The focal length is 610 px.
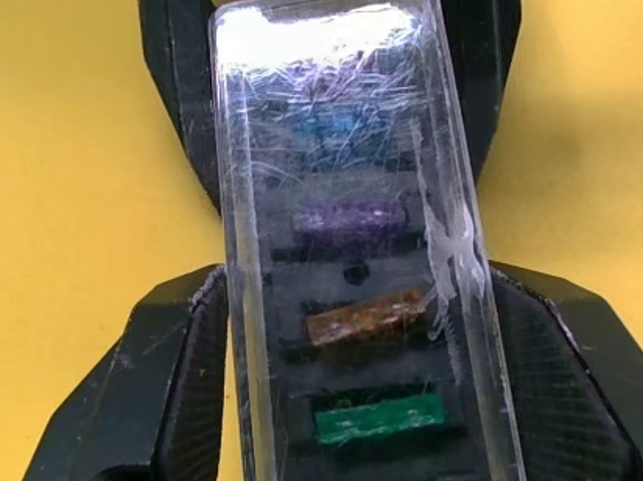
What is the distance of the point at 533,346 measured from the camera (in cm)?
8.0

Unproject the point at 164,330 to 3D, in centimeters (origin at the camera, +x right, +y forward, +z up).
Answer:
(-1.9, 7.4, -1.1)

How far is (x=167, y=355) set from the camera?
0.229 feet

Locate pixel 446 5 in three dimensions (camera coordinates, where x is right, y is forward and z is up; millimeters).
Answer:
(24, 120, 46)

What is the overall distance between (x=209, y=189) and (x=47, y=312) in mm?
45

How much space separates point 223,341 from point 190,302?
1.3 centimetres

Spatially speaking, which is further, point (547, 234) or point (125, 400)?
point (547, 234)

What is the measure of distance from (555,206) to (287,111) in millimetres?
61

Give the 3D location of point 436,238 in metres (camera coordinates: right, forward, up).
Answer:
(0.018, 0.100, 0.000)

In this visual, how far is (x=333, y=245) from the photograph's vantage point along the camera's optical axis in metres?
0.101

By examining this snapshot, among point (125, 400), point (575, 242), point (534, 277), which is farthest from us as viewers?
point (575, 242)

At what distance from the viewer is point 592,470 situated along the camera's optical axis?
6.5cm

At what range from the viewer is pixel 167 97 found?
122 mm

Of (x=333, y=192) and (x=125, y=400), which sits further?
(x=333, y=192)

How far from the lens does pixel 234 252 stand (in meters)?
0.101

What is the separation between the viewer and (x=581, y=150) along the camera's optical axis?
0.435 feet

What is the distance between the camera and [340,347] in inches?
3.74

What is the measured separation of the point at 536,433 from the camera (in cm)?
7.9

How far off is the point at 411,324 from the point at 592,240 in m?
0.054

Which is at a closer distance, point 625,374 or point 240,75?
point 625,374

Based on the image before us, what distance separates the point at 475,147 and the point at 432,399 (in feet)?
0.174

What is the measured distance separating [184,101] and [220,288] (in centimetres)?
4.8

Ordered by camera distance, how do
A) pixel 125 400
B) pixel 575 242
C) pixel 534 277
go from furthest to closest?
pixel 575 242 > pixel 534 277 > pixel 125 400
